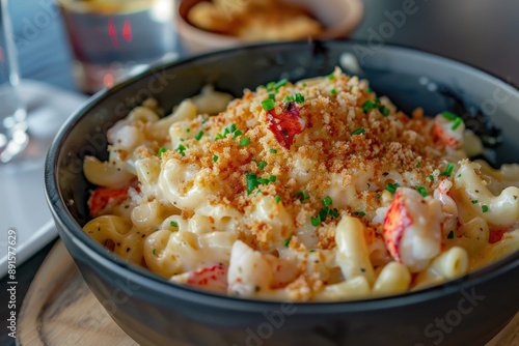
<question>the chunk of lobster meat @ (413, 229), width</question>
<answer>0.8 inches</answer>
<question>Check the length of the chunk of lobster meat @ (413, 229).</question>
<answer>1.2 inches</answer>
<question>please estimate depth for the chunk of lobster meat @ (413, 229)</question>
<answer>15.2 inches</answer>
